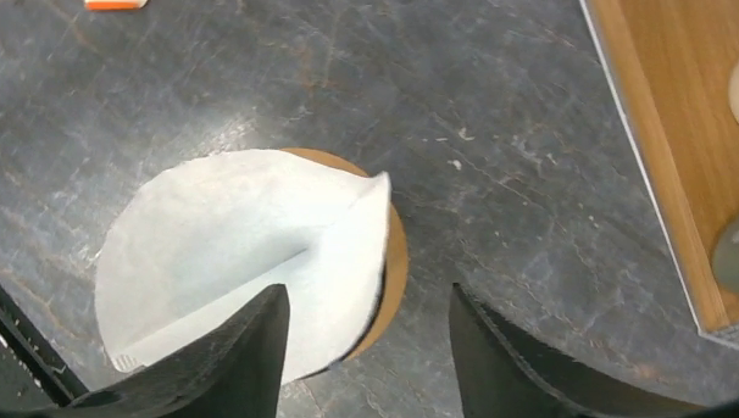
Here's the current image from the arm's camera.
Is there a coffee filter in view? Yes
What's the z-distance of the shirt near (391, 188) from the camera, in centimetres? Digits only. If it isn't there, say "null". null
